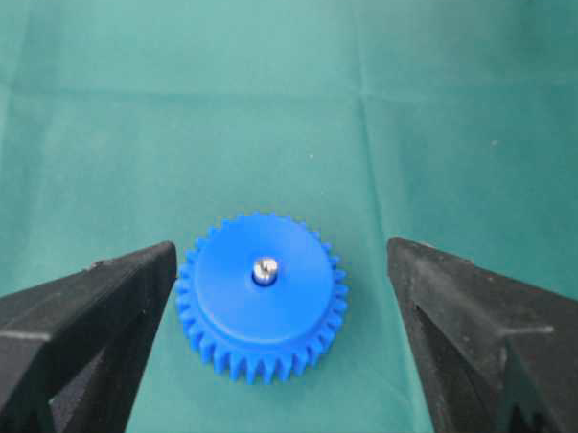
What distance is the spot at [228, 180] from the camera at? 15.1 inches or so.
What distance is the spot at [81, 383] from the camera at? 4.8 inches or so.
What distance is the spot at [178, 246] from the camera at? 14.2 inches or so.
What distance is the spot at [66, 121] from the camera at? 15.5 inches or so.
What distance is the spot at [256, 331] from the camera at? 11.9 inches or so.
